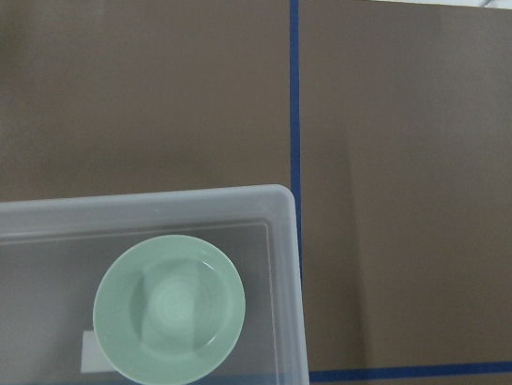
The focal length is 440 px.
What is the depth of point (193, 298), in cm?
40.0
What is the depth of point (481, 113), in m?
0.483
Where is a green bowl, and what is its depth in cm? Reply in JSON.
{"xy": [170, 305], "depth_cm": 39.6}
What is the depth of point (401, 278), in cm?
42.8
